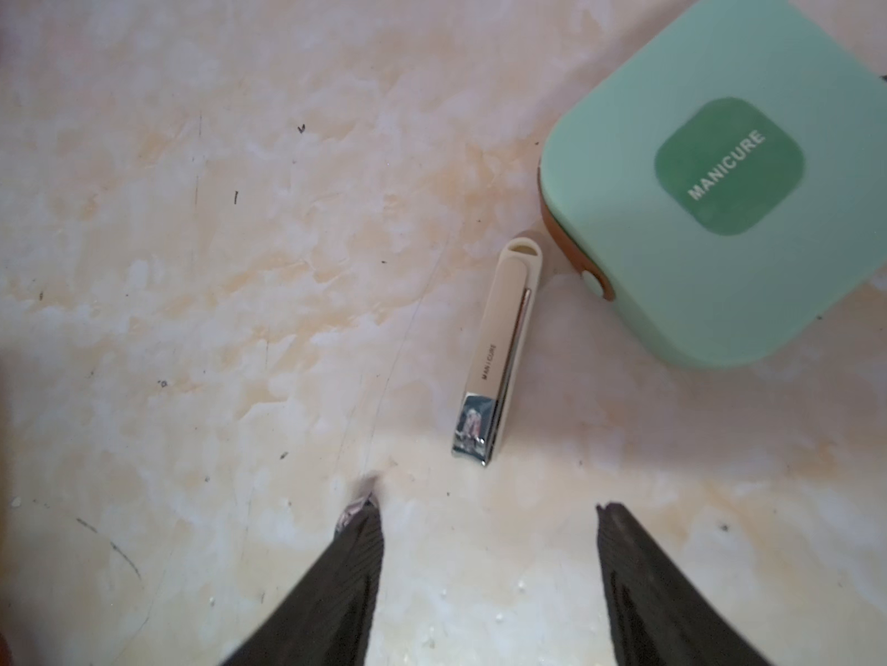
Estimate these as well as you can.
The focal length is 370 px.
Where along the depth axis is the large clipper at 496,352, counting from the camera? (Unit: millimetres) A rough figure will do.
Answer: Around 157 millimetres
Up or down relative to the camera picture to get the arm pointing at the closed mint green case at 749,180?
Answer: Up
gripper has to go left to reach the closed mint green case at 749,180? (yes/no)
Answer: No
